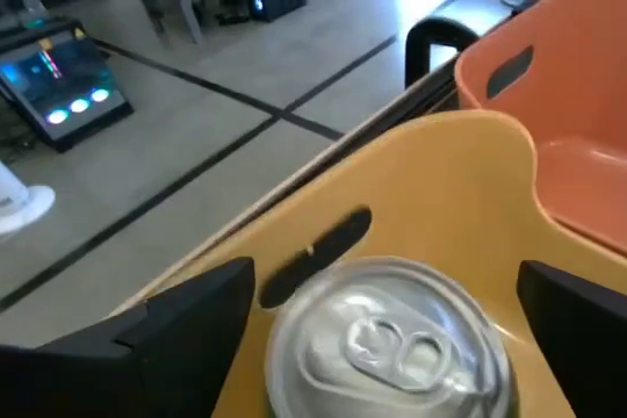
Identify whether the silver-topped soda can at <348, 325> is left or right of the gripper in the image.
left
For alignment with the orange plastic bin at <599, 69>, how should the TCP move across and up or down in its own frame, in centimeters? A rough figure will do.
17 to the right and 6 up
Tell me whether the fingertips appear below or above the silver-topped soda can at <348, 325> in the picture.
above
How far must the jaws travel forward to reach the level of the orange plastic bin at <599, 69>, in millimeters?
200
